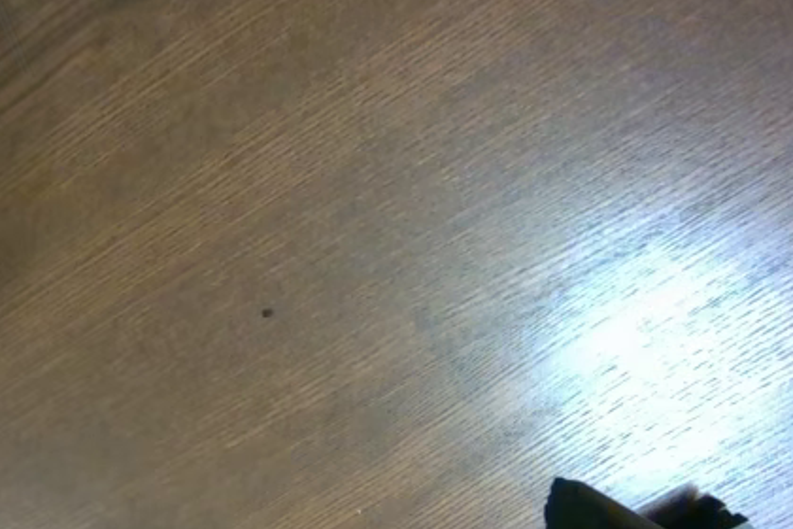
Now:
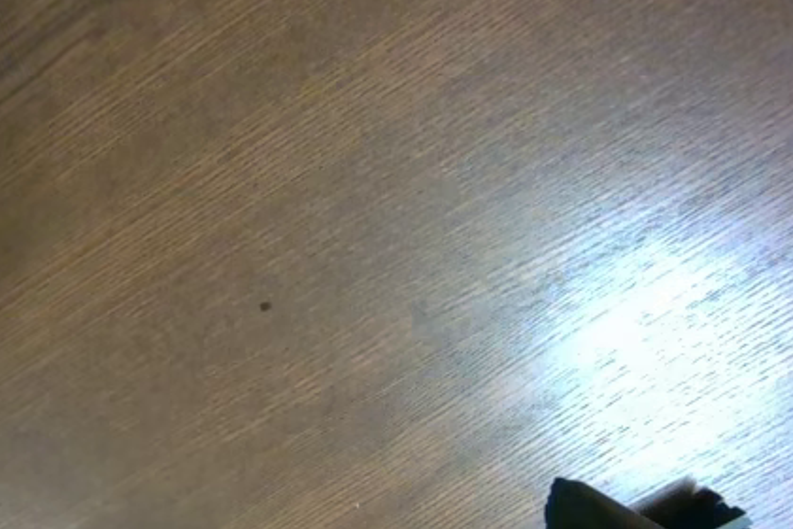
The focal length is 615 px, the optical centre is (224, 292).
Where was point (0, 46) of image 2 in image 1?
[4, 54]
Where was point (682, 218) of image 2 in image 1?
[683, 225]
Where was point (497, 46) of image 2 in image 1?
[498, 54]
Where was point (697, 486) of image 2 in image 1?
[699, 492]
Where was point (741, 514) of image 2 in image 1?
[743, 521]
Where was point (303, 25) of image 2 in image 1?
[304, 33]
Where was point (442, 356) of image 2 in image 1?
[444, 362]
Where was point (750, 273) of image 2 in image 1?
[751, 279]
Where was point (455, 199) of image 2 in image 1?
[457, 206]
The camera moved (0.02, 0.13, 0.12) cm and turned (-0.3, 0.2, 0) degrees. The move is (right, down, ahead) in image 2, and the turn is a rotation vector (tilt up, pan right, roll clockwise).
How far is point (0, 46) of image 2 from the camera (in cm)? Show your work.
Same point in image 1: (4, 54)
Lens distortion: small
Without the rotation = (4, 54) rotated by (0.3, -0.2, 0) degrees = (1, 50)
Disparity in y = 50 - 46 = 4 px, too small to triangulate
Depth ≈ 26.5 cm
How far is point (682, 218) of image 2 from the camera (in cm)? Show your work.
Same point in image 1: (683, 225)
Lens distortion: small
Without the rotation = (683, 225) rotated by (0.3, -0.2, 0) degrees = (680, 222)
Disparity in y = 222 - 218 = 4 px, too small to triangulate
Depth ≈ 26.2 cm
